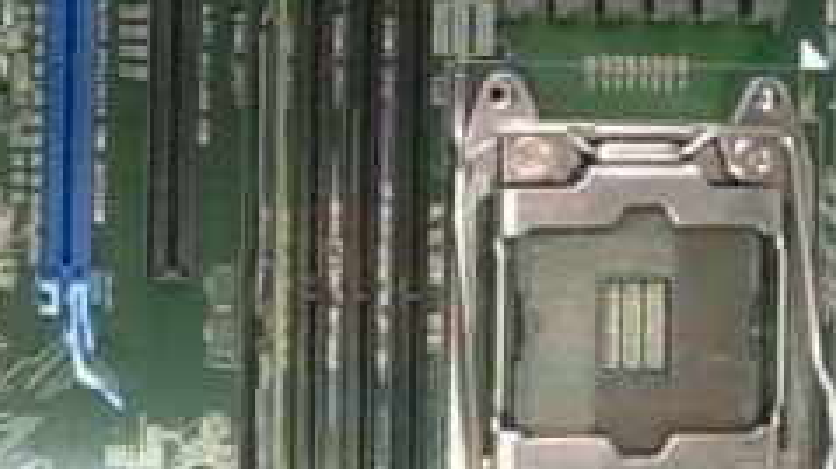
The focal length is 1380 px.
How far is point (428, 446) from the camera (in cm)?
28.1
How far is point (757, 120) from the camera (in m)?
0.288
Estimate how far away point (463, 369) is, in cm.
28.1
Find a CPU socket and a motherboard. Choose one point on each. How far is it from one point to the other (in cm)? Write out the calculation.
CPU socket: pixel (645, 390), depth ≈ 28.3 cm
Motherboard: pixel (309, 75), depth ≈ 28.1 cm
Gap across the image ≈ 9.5 cm
Depth gap = 28.3 - 28.1 = 0.2 cm
Straight-line distance = √(gap across the image² + depth gap²) = √(9.5² + 0.2²) = 9.5 cm
